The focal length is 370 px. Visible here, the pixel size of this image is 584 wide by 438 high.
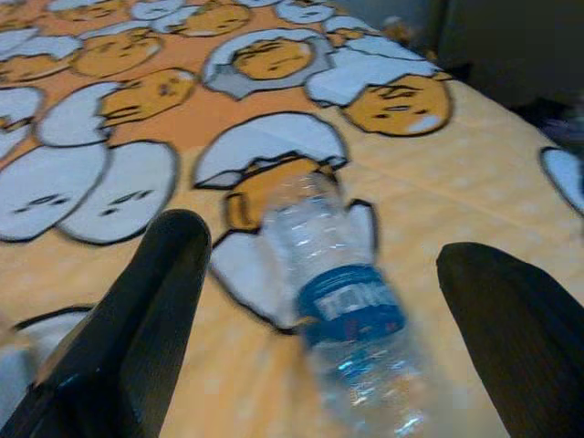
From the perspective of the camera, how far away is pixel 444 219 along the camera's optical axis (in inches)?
10.70

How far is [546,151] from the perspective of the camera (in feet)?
1.05

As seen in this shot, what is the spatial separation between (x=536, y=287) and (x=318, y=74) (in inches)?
16.19

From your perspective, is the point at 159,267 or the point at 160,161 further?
the point at 160,161

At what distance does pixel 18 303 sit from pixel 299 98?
310 millimetres

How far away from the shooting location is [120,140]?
38.4 cm

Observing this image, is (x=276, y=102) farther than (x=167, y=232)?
Yes

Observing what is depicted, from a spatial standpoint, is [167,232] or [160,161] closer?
[167,232]

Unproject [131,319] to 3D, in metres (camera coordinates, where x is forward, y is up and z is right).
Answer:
(0.061, -0.016, -0.027)

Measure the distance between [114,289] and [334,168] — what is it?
0.863ft

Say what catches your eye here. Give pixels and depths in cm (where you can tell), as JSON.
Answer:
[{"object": "bedspread", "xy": [510, 182], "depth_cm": 29.3}, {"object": "clear plastic bottle", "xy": [351, 338]}]

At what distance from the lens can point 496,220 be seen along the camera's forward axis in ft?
0.88

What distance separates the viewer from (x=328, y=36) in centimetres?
51.8

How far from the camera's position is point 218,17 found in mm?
615

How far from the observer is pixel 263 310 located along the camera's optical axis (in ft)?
0.76

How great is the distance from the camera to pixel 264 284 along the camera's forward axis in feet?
0.80

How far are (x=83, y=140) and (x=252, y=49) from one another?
0.25 m

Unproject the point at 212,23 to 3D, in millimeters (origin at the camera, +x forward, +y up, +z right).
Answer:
(597, 318, -133)
